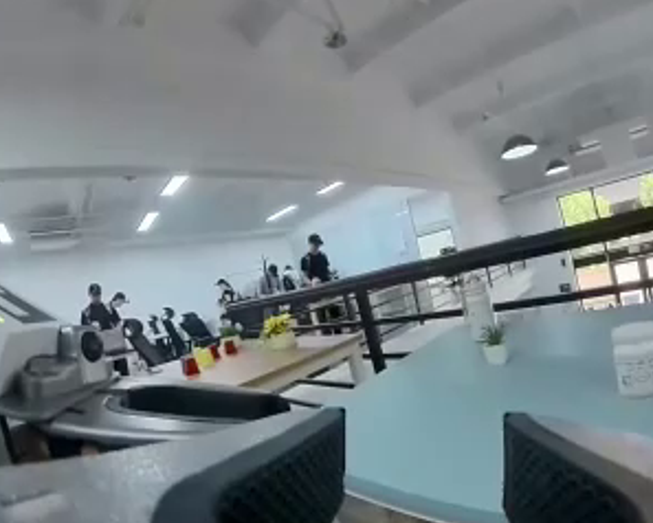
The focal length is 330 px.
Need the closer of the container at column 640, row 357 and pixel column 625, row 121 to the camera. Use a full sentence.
The container at column 640, row 357 and pixel column 625, row 121 differ in depth, and the closer of them is the container at column 640, row 357.
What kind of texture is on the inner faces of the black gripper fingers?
A raised crisscross grid
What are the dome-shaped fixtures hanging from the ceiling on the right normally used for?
Lighting the room
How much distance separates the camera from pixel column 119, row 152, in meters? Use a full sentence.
Relative to the camera, pixel column 119, row 152 sits at a depth of 2.78 m.
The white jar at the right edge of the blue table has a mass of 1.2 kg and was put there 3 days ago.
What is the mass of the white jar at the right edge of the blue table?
The white jar has a mass of 1.2 kg.
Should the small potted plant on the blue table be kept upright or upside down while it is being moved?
Upright
